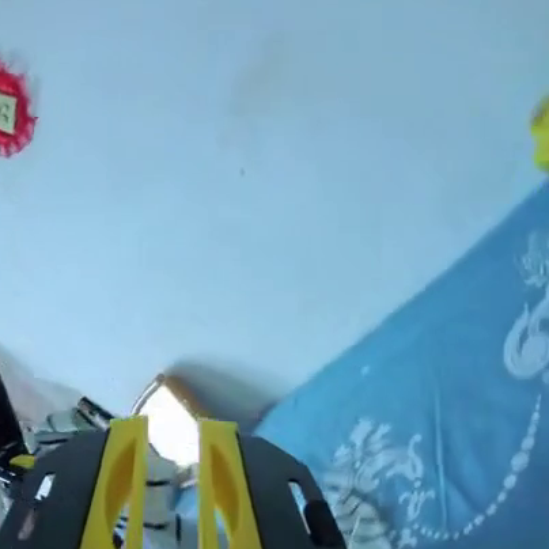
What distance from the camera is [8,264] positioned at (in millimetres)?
1192

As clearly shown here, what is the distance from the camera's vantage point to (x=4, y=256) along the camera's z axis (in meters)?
1.182

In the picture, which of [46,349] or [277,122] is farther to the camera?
[46,349]

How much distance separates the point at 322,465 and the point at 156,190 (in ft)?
2.364

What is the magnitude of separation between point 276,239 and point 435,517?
663 mm

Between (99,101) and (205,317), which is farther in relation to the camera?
(205,317)

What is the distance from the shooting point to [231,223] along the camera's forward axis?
919 mm

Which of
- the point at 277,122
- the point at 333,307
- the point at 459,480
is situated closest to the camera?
the point at 459,480

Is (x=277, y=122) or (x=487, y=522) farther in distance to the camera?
(x=277, y=122)

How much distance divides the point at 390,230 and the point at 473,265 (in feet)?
0.600

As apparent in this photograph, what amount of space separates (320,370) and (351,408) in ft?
0.974

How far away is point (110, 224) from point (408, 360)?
2.632 ft

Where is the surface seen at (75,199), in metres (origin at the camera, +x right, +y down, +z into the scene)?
(-0.524, -0.243, 0.996)

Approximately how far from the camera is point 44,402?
1.809m

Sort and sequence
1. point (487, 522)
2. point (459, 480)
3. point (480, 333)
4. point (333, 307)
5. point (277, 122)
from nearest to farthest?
point (487, 522), point (459, 480), point (480, 333), point (277, 122), point (333, 307)

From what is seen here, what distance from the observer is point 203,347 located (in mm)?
1126

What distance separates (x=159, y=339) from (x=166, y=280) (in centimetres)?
22.5

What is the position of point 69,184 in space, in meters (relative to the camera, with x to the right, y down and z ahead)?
(-0.528, -0.284, 0.977)

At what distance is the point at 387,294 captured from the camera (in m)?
0.882

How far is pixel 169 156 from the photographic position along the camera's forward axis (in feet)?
2.888

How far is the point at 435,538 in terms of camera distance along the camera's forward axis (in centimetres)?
33.1

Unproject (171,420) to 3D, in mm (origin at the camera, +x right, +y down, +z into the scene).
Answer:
(-344, 489, 1206)

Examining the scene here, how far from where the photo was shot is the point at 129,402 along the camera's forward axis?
1373mm
